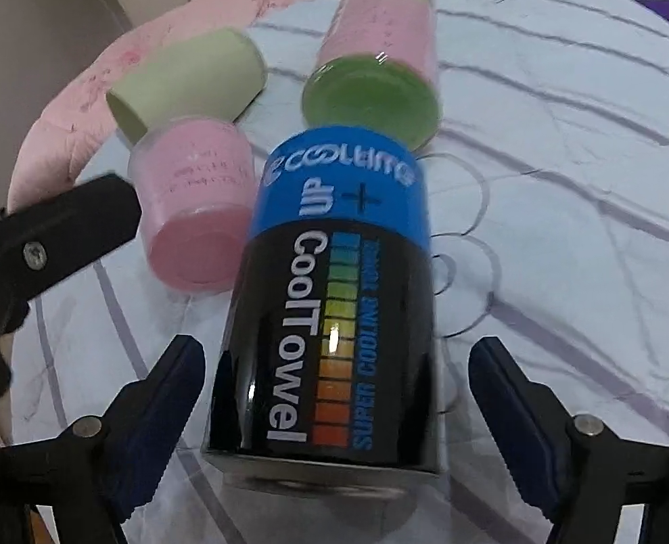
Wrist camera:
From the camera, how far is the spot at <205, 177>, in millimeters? 163
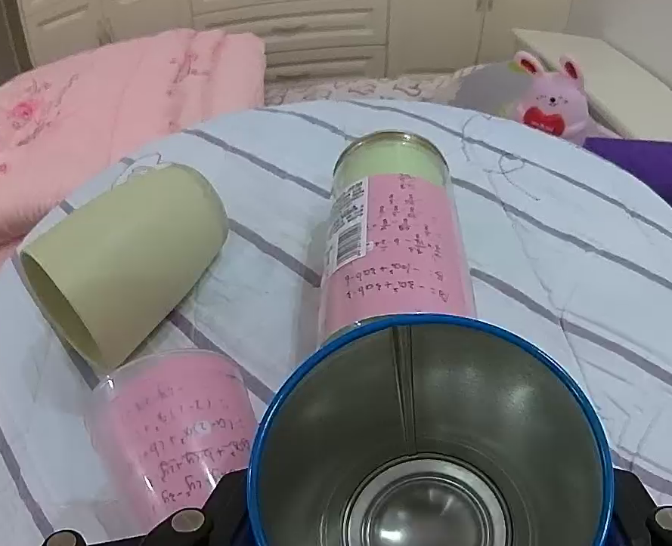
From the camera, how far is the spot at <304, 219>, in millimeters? 291
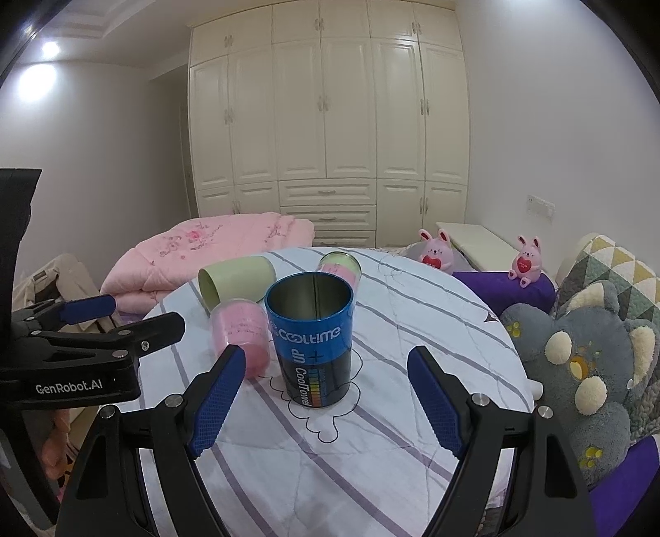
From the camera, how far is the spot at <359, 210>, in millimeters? 1969
